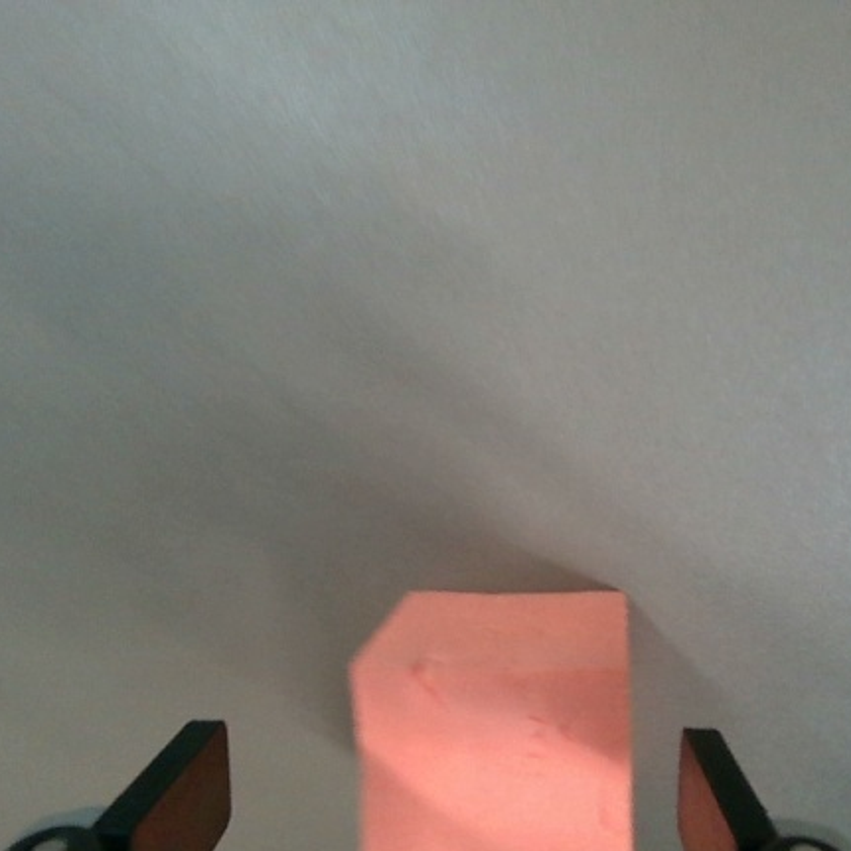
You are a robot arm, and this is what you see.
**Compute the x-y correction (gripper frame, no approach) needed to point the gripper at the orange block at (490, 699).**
Right: 7 millimeters; up: 14 millimeters.

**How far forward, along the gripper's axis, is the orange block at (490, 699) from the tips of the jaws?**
6 millimeters.

